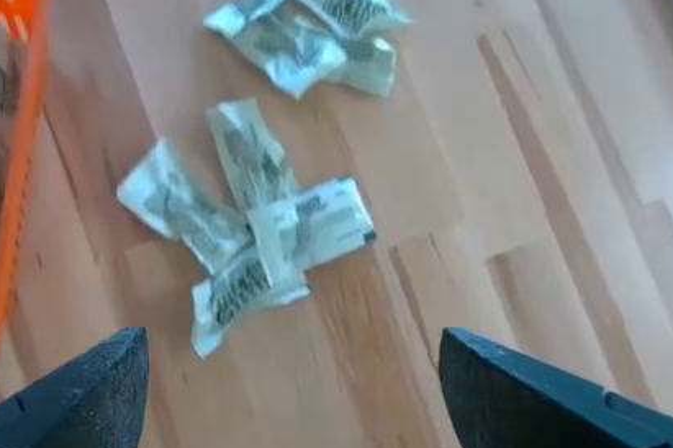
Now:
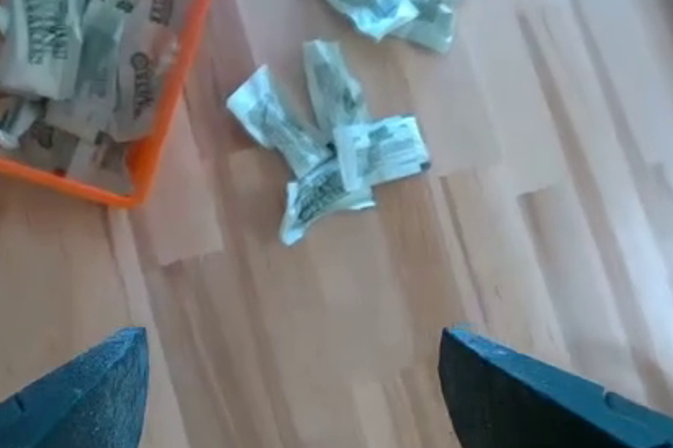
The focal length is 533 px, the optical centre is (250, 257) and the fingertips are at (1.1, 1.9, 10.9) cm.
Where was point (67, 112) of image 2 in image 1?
out of view
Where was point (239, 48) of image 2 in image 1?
[136, 122]
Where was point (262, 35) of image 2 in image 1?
[162, 102]
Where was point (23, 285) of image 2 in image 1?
out of view
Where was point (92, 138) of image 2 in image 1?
out of view
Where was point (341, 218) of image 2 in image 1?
[268, 314]
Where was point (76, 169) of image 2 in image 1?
out of view
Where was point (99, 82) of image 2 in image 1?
out of view
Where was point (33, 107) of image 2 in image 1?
out of view
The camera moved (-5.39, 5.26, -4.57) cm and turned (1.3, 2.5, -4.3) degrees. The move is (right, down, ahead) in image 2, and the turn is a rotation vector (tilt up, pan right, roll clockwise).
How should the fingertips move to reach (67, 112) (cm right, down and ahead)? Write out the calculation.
Match in image 1: out of view, so can't triangulate
Depth ≈ 24.2 cm
Right of the camera = (x − centre x) × depth / focal length = (67 − 250) × 24.2 / 533 = -8.3 cm
Down from the camera = (y − centre y) × depth / focal length = (112 − 257) × 24.2 / 533 = -6.6 cm
Offset = (right, down, depth) − fingertips = (-8.3, -6.6, 24.2) − (1.1, 1.9, 10.9) = (-9.4, -8.5, 13.3) cm
Would closing now pinch that exact spot? no
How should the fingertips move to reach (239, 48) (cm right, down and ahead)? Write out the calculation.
Match in image 1: (136, 122)
Lens distortion: small
Corrected for the turn = (136, 122) rotated by (-1.3, -2.5, 4.3) degrees = (122, 124)
Disparity in x = 122 − 239 = -117 px
Pixels from centre = 122 − 250 = -128 px
Depth = (focal length × move right − pixels from centre × move ahead) / disparity = (533 × (-5.39) − (-128) × (-4.57)) / (-117) = (-2872.87 − 584.96) / (-117) = -3457.83 / (-117) = 29.6 cm
Right of the camera = (x − centre x) × depth / focal length = (239 − 250) × 29.6 / 533 = -0.6 cm
Down from the camera = (y − centre y) × depth / focal length = (48 − 257) × 29.6 / 533 = -11.6 cm
Offset = (right, down, depth) − fingertips = (-0.6, -11.6, 29.6) − (1.1, 1.9, 10.9) = (-1.7, -13.5, 18.7) cm
Would closing now pinch that exact spot? no
